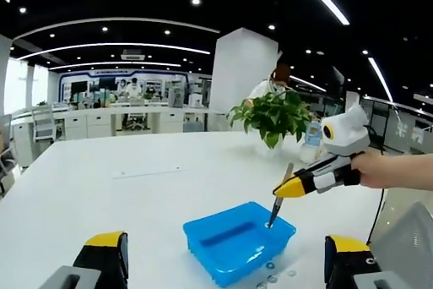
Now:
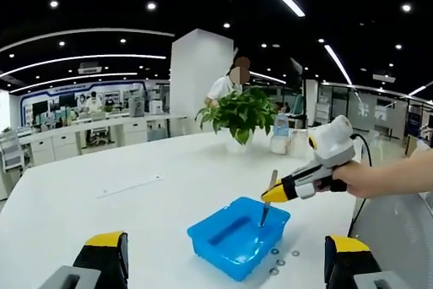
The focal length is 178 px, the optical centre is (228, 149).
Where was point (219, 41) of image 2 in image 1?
[264, 43]
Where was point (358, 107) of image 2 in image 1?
[396, 127]
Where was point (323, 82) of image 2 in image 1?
[365, 96]
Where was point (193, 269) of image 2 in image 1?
[182, 263]
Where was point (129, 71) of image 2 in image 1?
[172, 62]
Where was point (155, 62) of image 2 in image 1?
[199, 57]
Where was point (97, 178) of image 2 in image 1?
[120, 160]
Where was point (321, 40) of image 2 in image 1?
[365, 52]
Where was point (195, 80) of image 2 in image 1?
[237, 79]
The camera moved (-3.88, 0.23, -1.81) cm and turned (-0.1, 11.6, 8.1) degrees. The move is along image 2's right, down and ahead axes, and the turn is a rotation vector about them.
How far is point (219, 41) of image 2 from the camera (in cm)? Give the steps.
Match in image 1: (264, 43)
Lens distortion: too large to triangulate
Depth by eye ≈ 309.6 cm
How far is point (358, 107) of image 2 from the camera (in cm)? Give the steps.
Match in image 1: (396, 127)
Lens distortion: too large to triangulate
Depth by eye ≈ 420.8 cm
